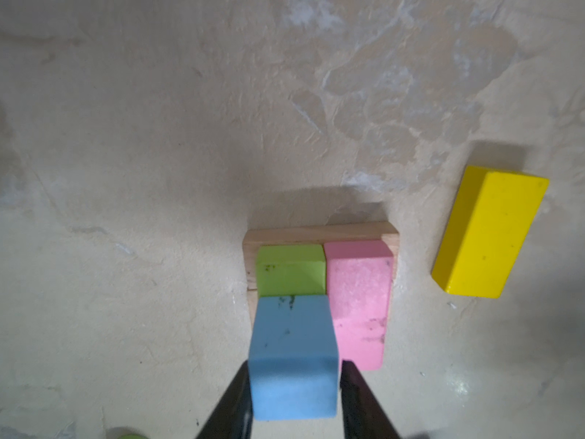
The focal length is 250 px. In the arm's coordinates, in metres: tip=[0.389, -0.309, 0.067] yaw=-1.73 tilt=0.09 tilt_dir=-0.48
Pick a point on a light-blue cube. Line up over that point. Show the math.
Light-blue cube: at (292, 353)
Where the gripper would land: (297, 354)
Gap right in the image ≈ -0.002 m
Gap up in the image ≈ 0.011 m
Image right, in the arm's axes = (cos(yaw), sin(yaw)) = (cos(-1.73), sin(-1.73)) = (-0.159, -0.987)
Image up, in the arm's axes = (-sin(yaw), cos(yaw)) = (0.987, -0.159)
Move = gap right × image right + gap up × image up = -0.002 × (-0.159, -0.987) + 0.011 × (0.987, -0.159) = (0.011, 0.000) m
New position = tip + move = (0.389, -0.309) + (0.011, 0.000) = (0.400, -0.309) m
Length of the move = √(0.011² + 0.000²) = 0.011 m
Lined up before the move (within 0.02 m)? 0.011 < 0.02, so yes
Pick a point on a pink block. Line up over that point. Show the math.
Pink block: at (359, 304)
Where the gripper would land: (297, 354)
Gap right in the image ≈ 0.028 m
Gap up in the image ≈ 0.007 m
Image right, in the arm's axes = (cos(yaw), sin(yaw)) = (cos(-1.73), sin(-1.73)) = (-0.159, -0.987)
Image up, in the arm's axes = (-sin(yaw), cos(yaw)) = (0.987, -0.159)
Move = gap right × image right + gap up × image up = 0.028 × (-0.159, -0.987) + 0.007 × (0.987, -0.159) = (0.002, -0.029) m
New position = tip + move = (0.389, -0.309) + (0.002, -0.029) = (0.391, -0.338) m
Length of the move = √(0.002² + (-0.029)²) = 0.029 m
Lined up before the move (within 0.02 m)? 0.029 ≥ 0.02, so no
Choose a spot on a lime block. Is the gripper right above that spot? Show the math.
Lime block: at (290, 270)
Where the gripper would land: (297, 354)
Gap right in the image ≈ -0.002 m
Gap up in the image ≈ 0.023 m
Image right, in the arm's axes = (cos(yaw), sin(yaw)) = (cos(-1.73), sin(-1.73)) = (-0.159, -0.987)
Image up, in the arm's axes = (-sin(yaw), cos(yaw)) = (0.987, -0.159)
Move = gap right × image right + gap up × image up = -0.002 × (-0.159, -0.987) + 0.023 × (0.987, -0.159) = (0.023, -0.002) m
New position = tip + move = (0.389, -0.309) + (0.023, -0.002) = (0.412, -0.311) m
Length of the move = √(0.023² + (-0.002)²) = 0.023 m
Lined up (within 0.02 m)? 0.023 ≥ 0.02, so no
